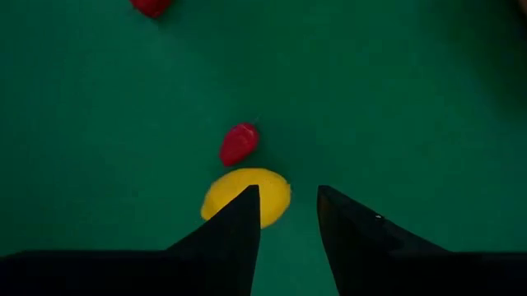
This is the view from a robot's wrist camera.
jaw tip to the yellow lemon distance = 10 cm.
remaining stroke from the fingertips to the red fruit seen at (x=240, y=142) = 11 cm.
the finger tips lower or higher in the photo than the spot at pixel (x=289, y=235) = Higher.
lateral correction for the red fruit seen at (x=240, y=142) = Left.
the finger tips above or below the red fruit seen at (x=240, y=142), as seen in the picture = Below.
